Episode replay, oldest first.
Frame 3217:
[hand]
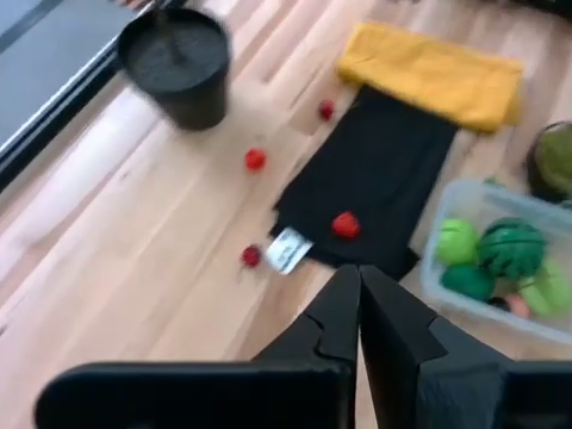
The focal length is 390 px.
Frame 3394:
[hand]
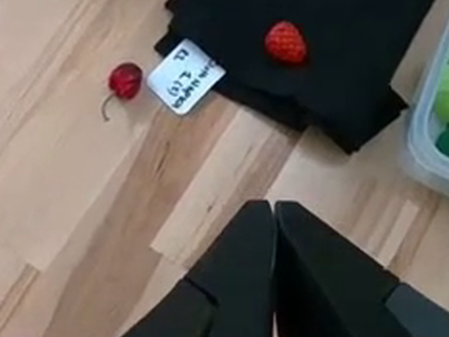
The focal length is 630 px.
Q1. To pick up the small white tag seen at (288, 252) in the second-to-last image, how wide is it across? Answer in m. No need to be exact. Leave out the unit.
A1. 0.05

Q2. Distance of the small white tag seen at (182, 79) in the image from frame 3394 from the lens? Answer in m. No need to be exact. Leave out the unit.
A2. 0.41

